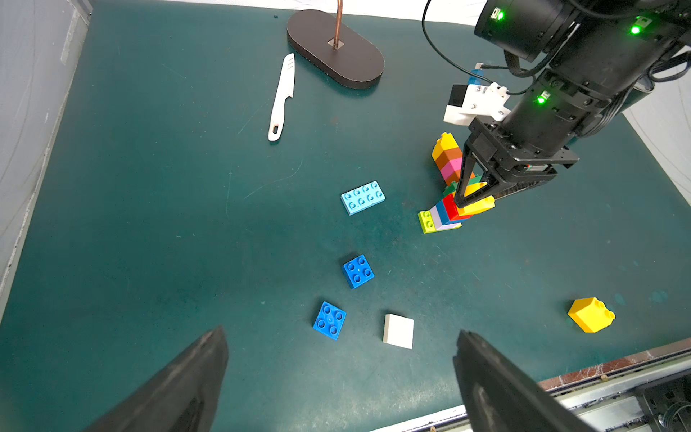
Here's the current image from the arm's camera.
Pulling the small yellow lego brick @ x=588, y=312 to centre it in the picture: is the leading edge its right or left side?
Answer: left
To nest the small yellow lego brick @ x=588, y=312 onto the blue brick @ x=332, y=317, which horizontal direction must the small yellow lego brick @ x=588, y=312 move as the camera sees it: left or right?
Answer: left
